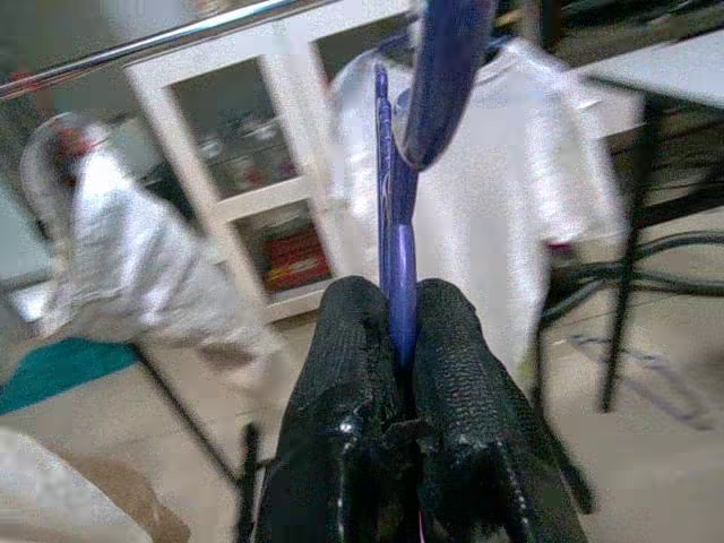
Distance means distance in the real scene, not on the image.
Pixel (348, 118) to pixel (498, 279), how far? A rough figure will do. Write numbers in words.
thirty-four centimetres
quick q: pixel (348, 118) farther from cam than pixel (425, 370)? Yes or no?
yes
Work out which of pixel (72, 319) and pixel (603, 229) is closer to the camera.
pixel (72, 319)
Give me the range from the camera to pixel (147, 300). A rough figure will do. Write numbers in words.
fifty-five centimetres
